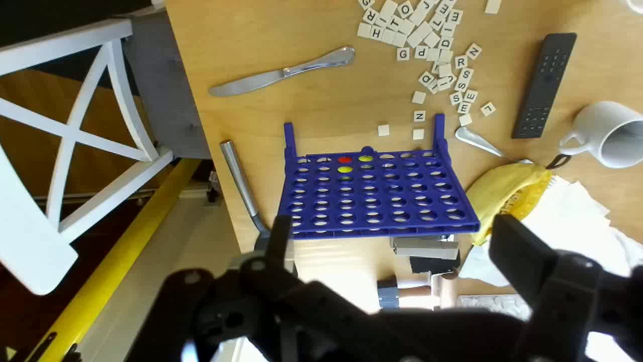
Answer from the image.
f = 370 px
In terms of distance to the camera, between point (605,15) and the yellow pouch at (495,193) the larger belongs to the yellow pouch at (495,193).
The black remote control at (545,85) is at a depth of 58.6 centimetres.
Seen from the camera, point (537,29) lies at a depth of 55.9 centimetres.
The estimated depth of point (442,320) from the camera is 9.4 centimetres.
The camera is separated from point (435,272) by 81.4 centimetres.
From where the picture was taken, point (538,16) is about 54.9 centimetres away.
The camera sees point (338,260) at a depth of 85.7 centimetres.
